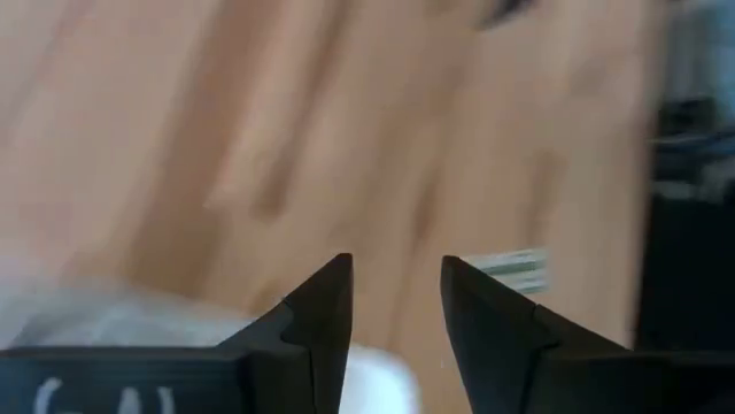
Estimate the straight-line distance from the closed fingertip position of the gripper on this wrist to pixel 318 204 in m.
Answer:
0.153

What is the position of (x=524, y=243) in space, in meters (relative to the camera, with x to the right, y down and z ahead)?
(0.127, 0.027, 0.307)

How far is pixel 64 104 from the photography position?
21.2cm

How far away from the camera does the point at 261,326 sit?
0.208 ft

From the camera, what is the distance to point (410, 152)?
0.929 ft

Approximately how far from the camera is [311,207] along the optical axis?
0.826ft

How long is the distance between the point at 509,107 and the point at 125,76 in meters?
0.287

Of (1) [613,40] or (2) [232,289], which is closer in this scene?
(2) [232,289]

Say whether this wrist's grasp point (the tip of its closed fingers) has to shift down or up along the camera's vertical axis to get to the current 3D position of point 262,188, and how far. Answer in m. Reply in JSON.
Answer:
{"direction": "up", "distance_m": 0.034}

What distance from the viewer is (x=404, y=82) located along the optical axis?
290 mm

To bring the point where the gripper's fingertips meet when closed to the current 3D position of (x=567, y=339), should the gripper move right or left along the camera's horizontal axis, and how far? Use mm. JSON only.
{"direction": "right", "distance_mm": 23}

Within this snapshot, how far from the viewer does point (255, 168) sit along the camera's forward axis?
24.3 centimetres

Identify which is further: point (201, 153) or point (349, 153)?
point (349, 153)

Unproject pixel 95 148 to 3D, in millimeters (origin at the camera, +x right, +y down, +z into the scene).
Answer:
(-159, -36, 214)

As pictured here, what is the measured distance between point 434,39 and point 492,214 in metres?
0.151

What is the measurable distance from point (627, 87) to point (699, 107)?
0.063m

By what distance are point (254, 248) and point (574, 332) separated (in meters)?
0.203

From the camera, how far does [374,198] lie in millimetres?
268

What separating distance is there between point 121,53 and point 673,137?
457 millimetres

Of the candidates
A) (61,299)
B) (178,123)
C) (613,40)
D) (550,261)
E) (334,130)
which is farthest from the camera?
(613,40)

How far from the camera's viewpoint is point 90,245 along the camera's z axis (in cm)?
20.6

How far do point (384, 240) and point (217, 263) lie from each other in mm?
111

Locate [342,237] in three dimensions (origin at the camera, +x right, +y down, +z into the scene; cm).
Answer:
(-1.9, 1.8, 25.6)

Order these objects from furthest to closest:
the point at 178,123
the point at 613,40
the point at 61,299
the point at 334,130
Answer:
the point at 613,40 → the point at 334,130 → the point at 178,123 → the point at 61,299

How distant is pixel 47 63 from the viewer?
0.694ft

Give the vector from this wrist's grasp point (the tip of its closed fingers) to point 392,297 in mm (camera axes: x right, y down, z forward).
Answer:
(5, 42, 152)

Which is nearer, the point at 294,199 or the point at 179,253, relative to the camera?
the point at 179,253
